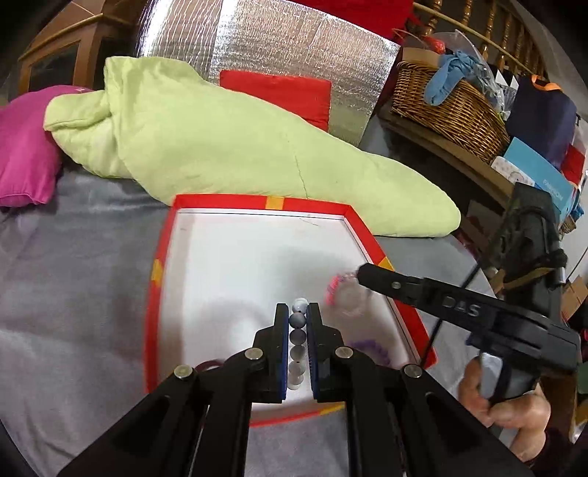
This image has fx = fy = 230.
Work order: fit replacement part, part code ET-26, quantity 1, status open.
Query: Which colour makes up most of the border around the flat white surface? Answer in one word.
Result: Red
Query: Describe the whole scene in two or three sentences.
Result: A white board or tray with a red and yellow border sits on grey fabric, with some beaded loops on it. Behind it are a long pale green cushion or cover, a red cushion and a shiny silver sheet, with a wicker basket on a shelf to the right. Black gripper fingers reach in from the bottom, and a hand holds another black device at the right.
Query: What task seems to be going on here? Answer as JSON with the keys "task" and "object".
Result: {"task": "picking up or handling", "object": "beaded loops"}
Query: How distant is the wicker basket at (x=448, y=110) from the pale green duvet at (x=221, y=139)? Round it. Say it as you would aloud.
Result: twenty-seven inches
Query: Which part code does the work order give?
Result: The part code given is ET-26.
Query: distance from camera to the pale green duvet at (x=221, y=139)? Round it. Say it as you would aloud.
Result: ten inches
